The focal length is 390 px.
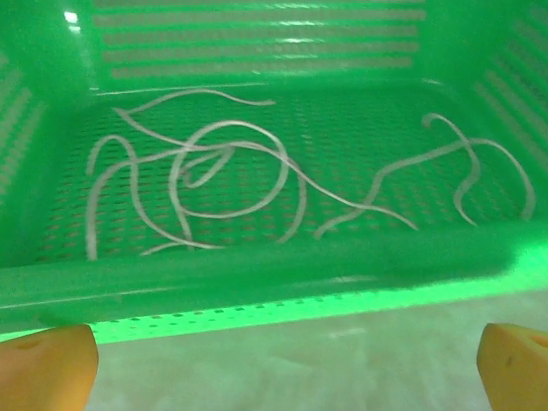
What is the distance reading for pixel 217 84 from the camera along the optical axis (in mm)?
289

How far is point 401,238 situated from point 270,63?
8.23 inches

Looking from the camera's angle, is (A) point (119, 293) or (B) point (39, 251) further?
(B) point (39, 251)

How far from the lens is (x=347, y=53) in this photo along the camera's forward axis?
294mm

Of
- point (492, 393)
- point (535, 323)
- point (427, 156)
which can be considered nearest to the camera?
point (492, 393)

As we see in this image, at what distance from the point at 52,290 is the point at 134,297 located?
0.021 meters

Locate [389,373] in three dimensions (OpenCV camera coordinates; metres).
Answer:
(0.051, 0.073, 0.169)

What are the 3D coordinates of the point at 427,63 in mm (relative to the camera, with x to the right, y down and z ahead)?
(122, -113, 303)

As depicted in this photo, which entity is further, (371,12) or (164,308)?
(371,12)

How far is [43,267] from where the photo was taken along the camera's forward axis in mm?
107

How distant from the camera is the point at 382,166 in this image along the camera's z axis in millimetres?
251

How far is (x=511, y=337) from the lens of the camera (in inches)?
3.19

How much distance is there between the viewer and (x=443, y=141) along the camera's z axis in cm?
26.9

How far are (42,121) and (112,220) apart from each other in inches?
3.69

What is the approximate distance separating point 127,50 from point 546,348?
0.275 m

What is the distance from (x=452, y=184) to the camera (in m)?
0.241

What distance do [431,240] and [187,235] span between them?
134mm

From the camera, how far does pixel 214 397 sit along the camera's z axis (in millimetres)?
162

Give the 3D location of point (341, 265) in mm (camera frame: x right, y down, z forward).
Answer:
(20, 17, 113)

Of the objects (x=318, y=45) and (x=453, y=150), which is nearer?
(x=453, y=150)

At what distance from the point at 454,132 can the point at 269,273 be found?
22.2 centimetres

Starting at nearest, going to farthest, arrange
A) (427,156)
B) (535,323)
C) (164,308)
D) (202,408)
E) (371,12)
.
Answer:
1. (164,308)
2. (202,408)
3. (535,323)
4. (427,156)
5. (371,12)

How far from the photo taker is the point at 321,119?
11.23 inches
